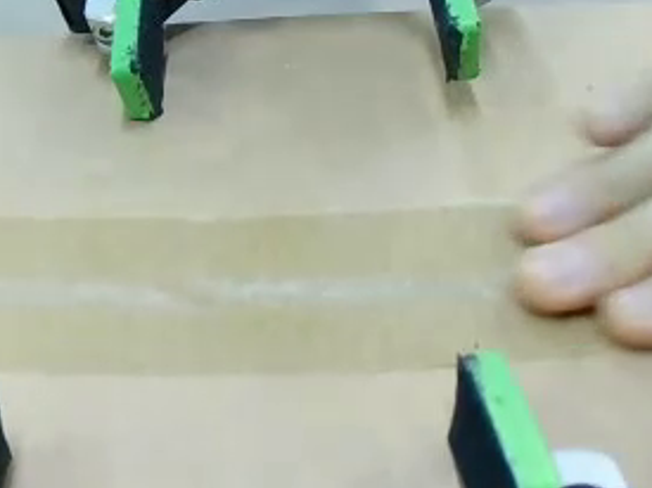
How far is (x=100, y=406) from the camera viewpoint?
15.1cm

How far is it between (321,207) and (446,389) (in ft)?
0.23

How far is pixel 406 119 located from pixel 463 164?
0.92 inches

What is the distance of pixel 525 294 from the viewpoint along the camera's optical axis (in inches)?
7.35

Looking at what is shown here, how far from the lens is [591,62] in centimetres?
25.8

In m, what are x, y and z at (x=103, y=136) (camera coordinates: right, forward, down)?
(-0.062, 0.232, -0.030)

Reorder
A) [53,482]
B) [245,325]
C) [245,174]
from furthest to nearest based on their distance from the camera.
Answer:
1. [245,174]
2. [245,325]
3. [53,482]

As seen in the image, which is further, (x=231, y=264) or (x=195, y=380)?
(x=231, y=264)

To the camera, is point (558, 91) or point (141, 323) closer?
point (141, 323)

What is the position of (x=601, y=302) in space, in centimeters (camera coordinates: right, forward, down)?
(6.1, 18.5, 1.4)

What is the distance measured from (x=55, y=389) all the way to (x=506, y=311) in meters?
0.10

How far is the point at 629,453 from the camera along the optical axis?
0.14 metres

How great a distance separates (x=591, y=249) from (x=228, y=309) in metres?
0.08

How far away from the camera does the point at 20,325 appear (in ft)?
0.54

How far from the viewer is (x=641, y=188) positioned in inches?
7.59

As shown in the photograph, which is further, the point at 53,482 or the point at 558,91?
the point at 558,91

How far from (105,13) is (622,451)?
0.615 feet

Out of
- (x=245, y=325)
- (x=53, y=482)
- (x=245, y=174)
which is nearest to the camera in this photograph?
(x=53, y=482)

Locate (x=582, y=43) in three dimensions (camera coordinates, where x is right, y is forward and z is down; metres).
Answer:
(0.084, 0.265, -0.062)

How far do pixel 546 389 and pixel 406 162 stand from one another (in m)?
0.08

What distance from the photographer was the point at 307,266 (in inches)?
7.77

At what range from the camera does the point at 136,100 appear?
9.08 inches

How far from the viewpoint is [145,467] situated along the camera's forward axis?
142 millimetres
